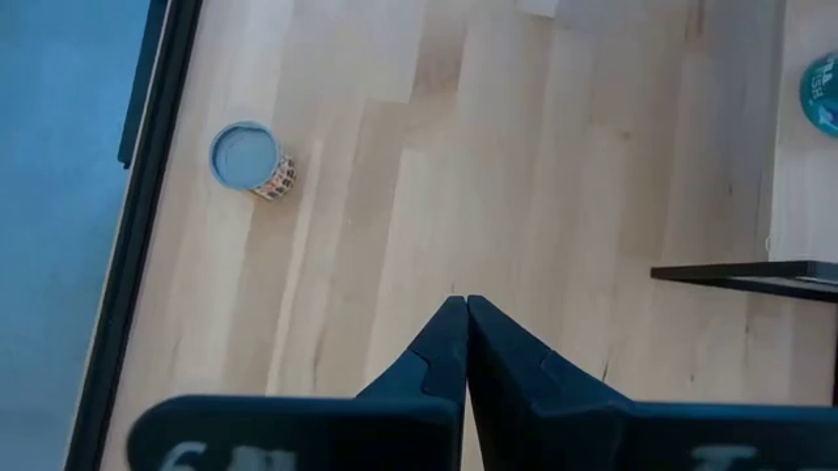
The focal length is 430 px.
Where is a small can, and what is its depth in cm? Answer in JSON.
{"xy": [252, 164], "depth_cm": 38.8}
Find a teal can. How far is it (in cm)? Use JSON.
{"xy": [819, 84], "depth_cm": 29.2}
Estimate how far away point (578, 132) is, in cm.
44.8
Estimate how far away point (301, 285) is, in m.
0.431
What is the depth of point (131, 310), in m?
0.424
